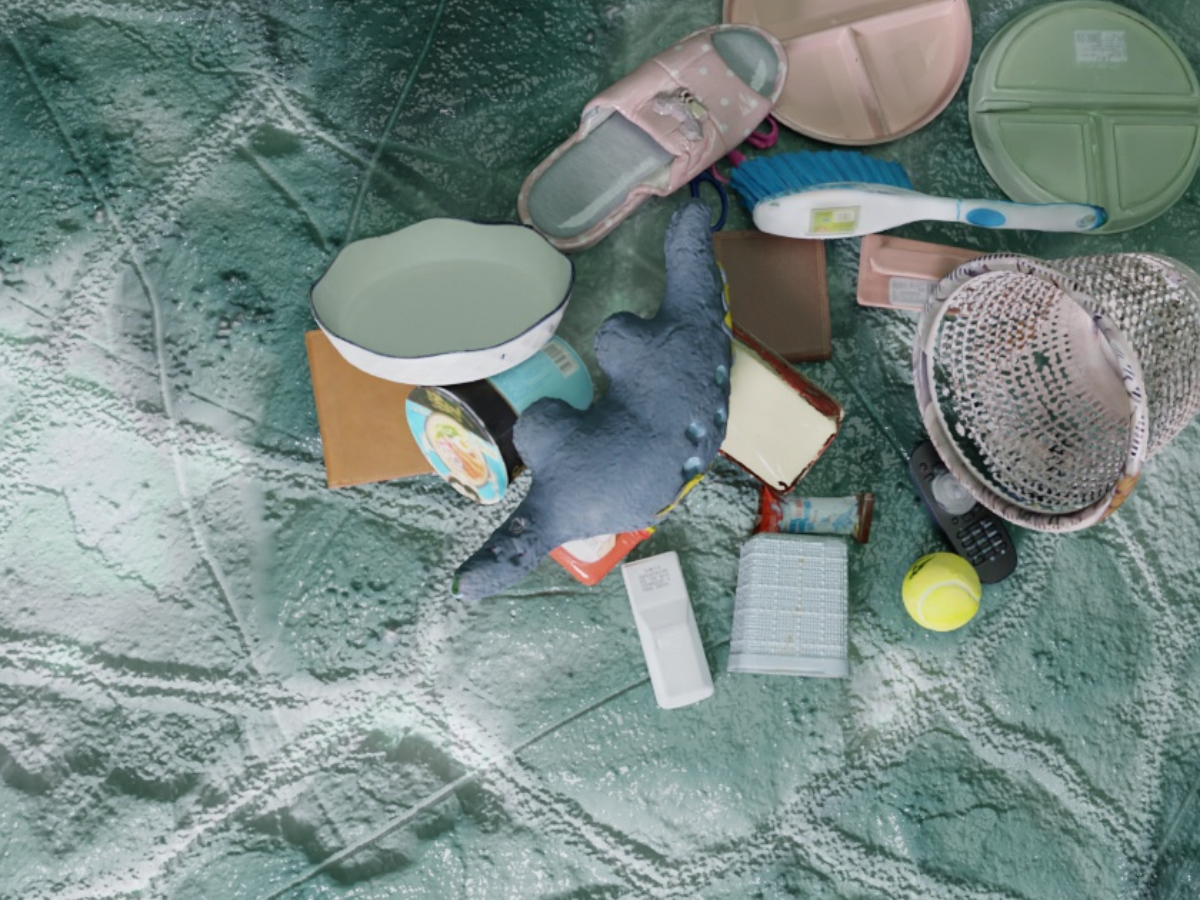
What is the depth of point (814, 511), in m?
1.103
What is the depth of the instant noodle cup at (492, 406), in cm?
105.1
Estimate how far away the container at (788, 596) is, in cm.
107.2
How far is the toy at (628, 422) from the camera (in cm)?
99.1
